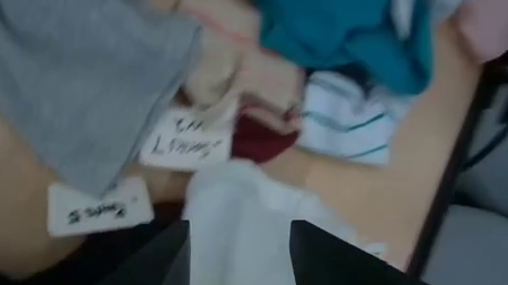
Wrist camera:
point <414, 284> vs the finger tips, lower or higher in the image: lower
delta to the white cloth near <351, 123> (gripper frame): 8.6 centimeters to the right; 0.4 centimeters up; 14.4 centimeters forward
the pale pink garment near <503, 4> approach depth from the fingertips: 22.8 centimeters
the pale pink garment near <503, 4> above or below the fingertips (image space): above
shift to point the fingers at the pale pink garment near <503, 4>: 23.2 centimeters to the right; 8.6 centimeters up
